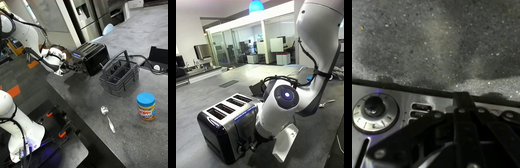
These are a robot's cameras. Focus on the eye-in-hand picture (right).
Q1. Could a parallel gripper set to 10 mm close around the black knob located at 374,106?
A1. No

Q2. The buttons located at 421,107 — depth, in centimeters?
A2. 21 cm

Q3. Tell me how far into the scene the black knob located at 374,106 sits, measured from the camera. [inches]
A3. 7 in

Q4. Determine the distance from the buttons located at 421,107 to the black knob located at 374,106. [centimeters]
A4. 6 cm

